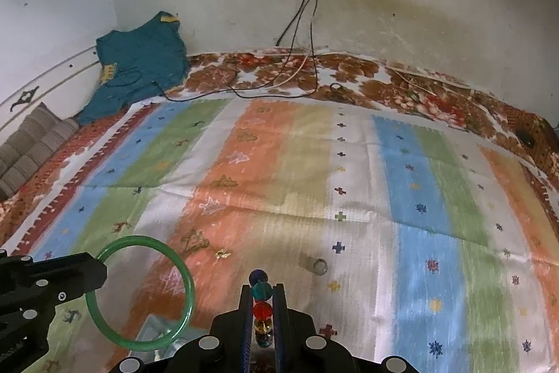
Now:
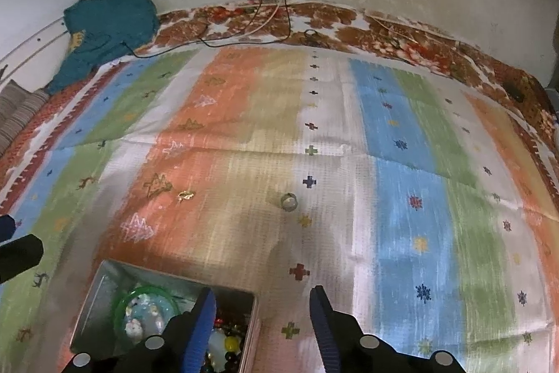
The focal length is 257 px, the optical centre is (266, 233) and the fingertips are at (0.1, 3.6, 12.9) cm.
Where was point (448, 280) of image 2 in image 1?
[458, 336]
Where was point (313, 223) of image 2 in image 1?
[341, 288]
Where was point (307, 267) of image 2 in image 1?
[334, 327]
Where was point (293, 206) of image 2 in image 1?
[323, 271]
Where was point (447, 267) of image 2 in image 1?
[458, 325]
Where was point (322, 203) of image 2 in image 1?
[349, 269]
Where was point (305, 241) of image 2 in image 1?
[333, 305]
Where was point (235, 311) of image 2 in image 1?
[270, 367]
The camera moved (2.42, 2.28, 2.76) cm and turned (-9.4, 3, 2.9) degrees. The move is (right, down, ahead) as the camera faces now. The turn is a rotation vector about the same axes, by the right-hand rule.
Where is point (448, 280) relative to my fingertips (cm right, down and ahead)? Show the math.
In image 1: (458, 336)
Lens distortion: too large to triangulate
Depth ≈ 23.4 cm
Right of the camera ≈ 20.6 cm
Down from the camera ≈ 5.3 cm
Offset = (right, down, depth) − fingertips = (20.6, 5.3, 23.4) − (0.1, 3.6, 12.9) = (20.5, 1.7, 10.5) cm
Between the fingers? no
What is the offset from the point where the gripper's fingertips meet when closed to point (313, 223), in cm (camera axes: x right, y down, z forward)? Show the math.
In image 1: (341, 288)
Lens distortion: too large to triangulate
Depth ≈ 27.1 cm
Right of the camera = (x − centre x) × depth / focal length = (313 − 266) × 27.1 / 257 = 5.0 cm
Down from the camera = (y − centre y) × depth / focal length = (223 − 233) × 27.1 / 257 = -1.1 cm
Offset = (right, down, depth) − fingertips = (5.0, -1.1, 27.1) − (0.1, 3.6, 12.9) = (4.9, -4.7, 14.2) cm
Between the fingers? no
